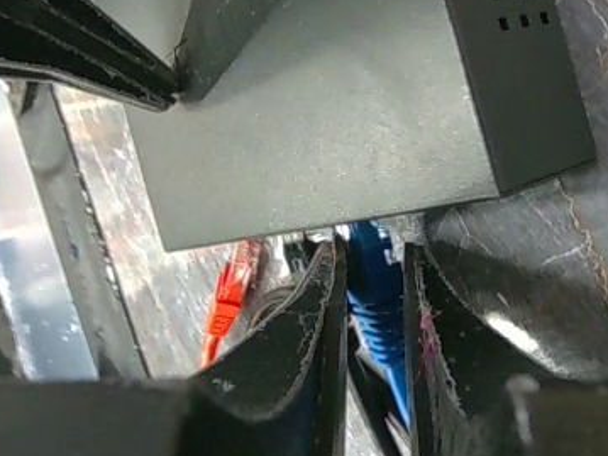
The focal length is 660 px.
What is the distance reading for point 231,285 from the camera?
0.762 feet

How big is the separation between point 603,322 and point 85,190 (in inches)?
14.03

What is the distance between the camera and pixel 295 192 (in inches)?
5.69

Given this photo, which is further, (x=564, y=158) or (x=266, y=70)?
(x=266, y=70)

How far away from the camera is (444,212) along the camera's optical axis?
0.144 m

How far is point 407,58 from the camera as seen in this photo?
0.336 feet

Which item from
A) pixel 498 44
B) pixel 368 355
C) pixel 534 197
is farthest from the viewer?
pixel 368 355

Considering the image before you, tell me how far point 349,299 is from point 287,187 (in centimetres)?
2.8

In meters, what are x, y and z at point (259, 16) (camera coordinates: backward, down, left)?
(-0.138, -0.044, 0.009)

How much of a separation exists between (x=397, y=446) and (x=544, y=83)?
11.3 centimetres

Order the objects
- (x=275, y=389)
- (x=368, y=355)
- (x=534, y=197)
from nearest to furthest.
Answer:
(x=275, y=389), (x=534, y=197), (x=368, y=355)

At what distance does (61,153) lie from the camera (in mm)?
435

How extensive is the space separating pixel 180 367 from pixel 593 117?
0.915 feet

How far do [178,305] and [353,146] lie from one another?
21.6cm

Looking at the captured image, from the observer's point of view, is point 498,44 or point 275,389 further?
point 498,44

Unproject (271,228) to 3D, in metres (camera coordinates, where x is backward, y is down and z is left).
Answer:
(-0.158, 0.000, 0.007)

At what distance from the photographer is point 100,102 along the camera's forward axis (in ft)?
1.124

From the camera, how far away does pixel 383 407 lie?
179 millimetres

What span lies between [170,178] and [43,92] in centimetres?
27.4

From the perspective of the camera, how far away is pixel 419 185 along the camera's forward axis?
10.9 centimetres

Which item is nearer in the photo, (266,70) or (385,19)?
(385,19)

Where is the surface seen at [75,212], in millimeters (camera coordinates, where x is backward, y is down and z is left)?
(-443, -11, 144)

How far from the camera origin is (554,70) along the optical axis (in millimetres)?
103
